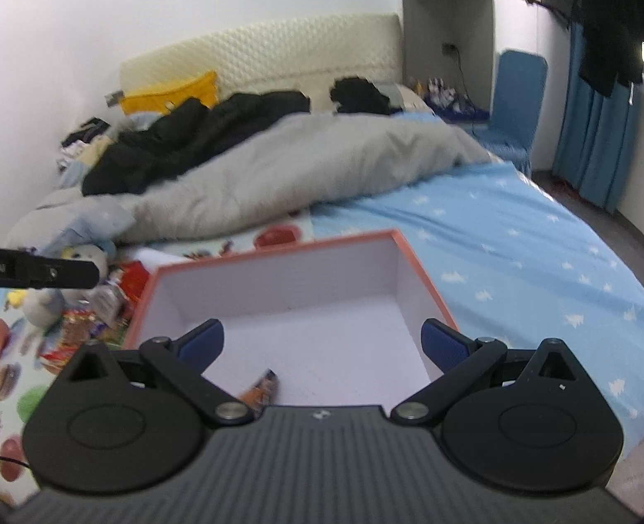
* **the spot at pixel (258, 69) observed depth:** 153.8 centimeters
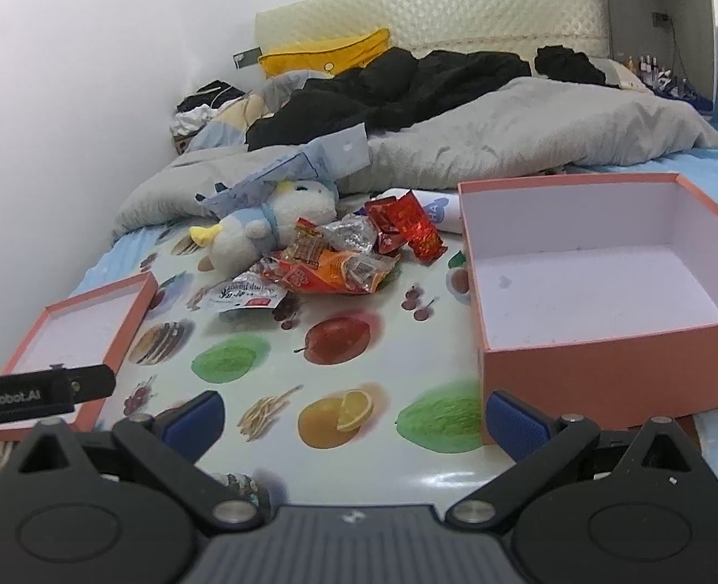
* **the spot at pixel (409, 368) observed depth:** 42.6 centimeters
